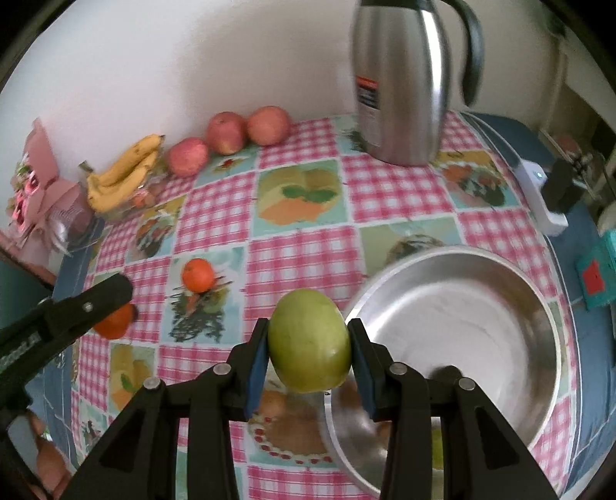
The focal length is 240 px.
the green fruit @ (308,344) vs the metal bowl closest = The green fruit
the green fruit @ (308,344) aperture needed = 3.7 cm
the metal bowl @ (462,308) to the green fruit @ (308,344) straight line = 17.6 cm
